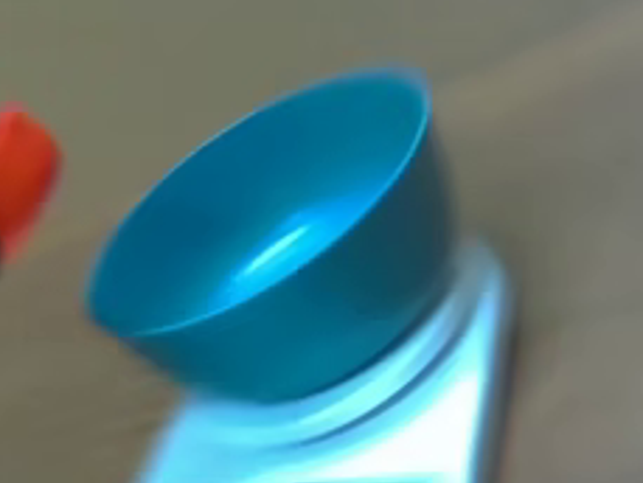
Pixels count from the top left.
1. What's the depth to point (335, 324), in millimetres? Tell me briefly.
Maybe 338 mm.
2. What's the depth to point (183, 147), in millimetres? Tell me briefly.
Maybe 759 mm.
3. What's the depth to point (189, 436), in millimetres? Tell me briefly.
Maybe 409 mm.
4. What's the depth to point (577, 167), in millimetres? Tell me briefly.
Maybe 482 mm.
5. What's the depth to point (386, 439), in millimetres? Tell me briefly.
Maybe 352 mm.
6. What's the depth to point (386, 461), in millimetres? Tell me briefly.
Maybe 344 mm.
7. In this picture, how far from the camera is point (220, 299), in millimetres? Tell me briefly.
Roughly 456 mm from the viewpoint.
8. how far is it point (386, 461) to point (220, 299)
In millimetres, please. Tell me briefly.
143 mm or so.
